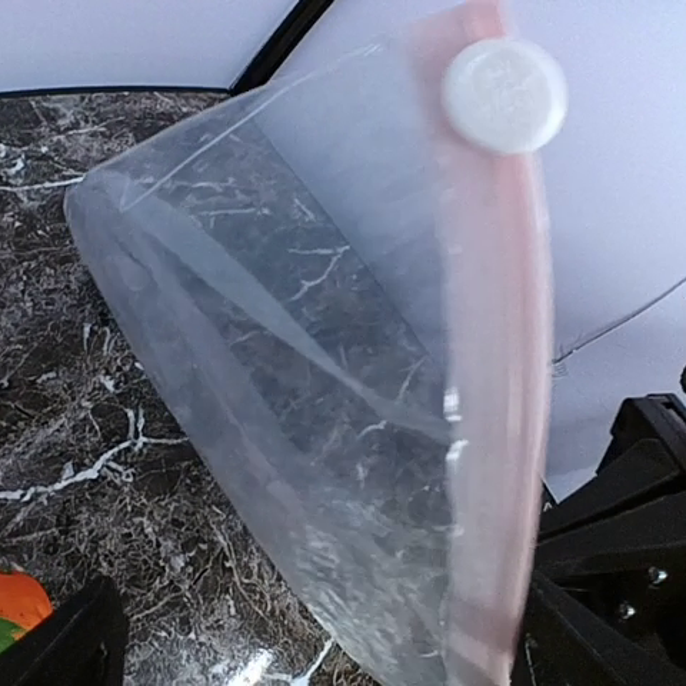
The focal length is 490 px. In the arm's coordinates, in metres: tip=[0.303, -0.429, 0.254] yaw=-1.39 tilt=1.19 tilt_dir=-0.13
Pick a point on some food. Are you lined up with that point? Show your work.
Food: pixel (10, 596)
Where the gripper would land, going straight down: (78, 627)
Gap right in the image ~ -0.053 m
Gap up in the image ~ 0.000 m
Image right, in the arm's axes = (cos(yaw), sin(yaw)) = (cos(-1.39), sin(-1.39)) = (0.180, -0.984)
Image up, in the arm's axes = (-sin(yaw), cos(yaw)) = (0.984, 0.180)
Move = gap right * image right + gap up * image up = -0.053 * (0.180, -0.984) + 0.000 * (0.984, 0.180) = (-0.010, 0.052) m
New position = tip + move = (0.303, -0.429) + (-0.010, 0.052) = (0.293, -0.377) m
Length of the move = sqrt((-0.010)**2 + 0.052**2) = 0.053 m
Lined up (within 0.02 m)? 0.053 >= 0.02, so no
